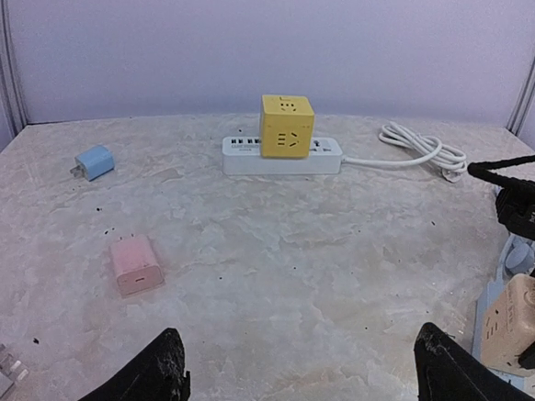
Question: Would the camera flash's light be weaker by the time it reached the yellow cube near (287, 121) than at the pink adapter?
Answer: yes

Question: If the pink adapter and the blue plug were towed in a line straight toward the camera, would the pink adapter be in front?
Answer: yes

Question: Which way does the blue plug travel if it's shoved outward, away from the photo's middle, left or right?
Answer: left

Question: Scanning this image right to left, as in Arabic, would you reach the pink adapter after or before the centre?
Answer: after

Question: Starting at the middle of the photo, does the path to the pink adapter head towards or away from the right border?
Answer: away from

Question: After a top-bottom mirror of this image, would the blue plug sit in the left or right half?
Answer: left

